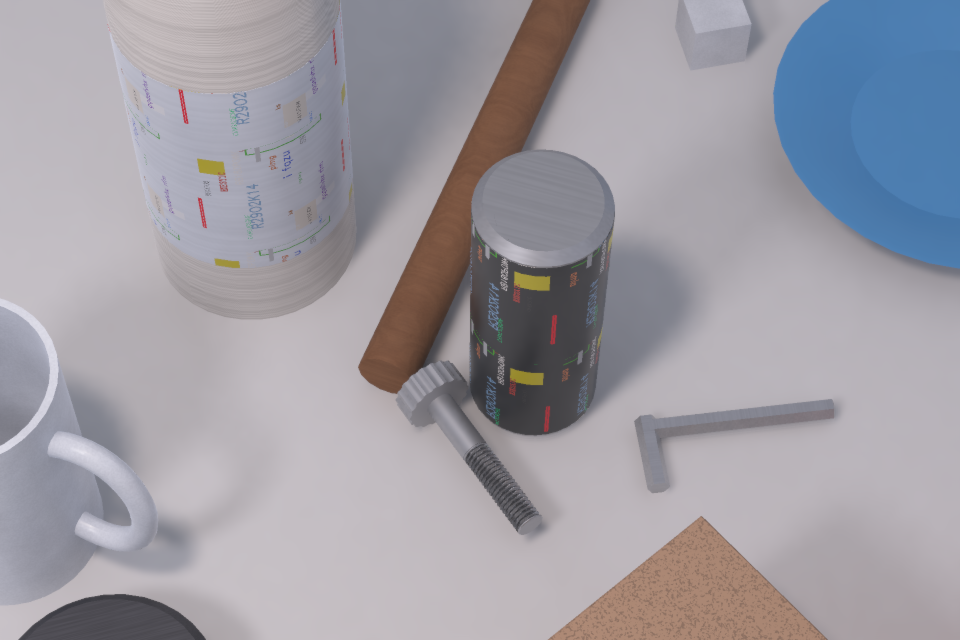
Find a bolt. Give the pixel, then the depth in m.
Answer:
[442,407], 0.853 m

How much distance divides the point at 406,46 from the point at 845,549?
0.317 meters

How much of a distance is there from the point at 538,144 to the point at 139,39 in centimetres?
24.7

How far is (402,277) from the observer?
0.886 metres

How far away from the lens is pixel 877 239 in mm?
901

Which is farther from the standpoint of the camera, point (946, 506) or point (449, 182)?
point (449, 182)

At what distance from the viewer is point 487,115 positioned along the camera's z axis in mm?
928

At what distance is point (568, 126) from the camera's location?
95.6cm

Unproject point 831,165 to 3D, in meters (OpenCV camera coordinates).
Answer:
(0.156, -0.069, 0.930)

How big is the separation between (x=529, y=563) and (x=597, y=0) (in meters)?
0.298

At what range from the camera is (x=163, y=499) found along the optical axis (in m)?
0.852

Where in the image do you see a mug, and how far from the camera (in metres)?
(49,475), 0.767 metres

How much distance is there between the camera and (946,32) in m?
0.978

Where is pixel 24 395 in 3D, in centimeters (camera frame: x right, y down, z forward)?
(-17.9, 3.0, 82.2)

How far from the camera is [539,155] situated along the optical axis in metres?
0.780

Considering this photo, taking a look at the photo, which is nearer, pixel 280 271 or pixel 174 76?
pixel 174 76

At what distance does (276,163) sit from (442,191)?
4.69 inches

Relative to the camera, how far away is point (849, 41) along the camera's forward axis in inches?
38.14

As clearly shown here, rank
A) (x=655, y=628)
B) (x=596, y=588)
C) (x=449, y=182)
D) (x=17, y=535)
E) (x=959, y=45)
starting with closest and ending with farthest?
(x=655, y=628), (x=17, y=535), (x=596, y=588), (x=449, y=182), (x=959, y=45)
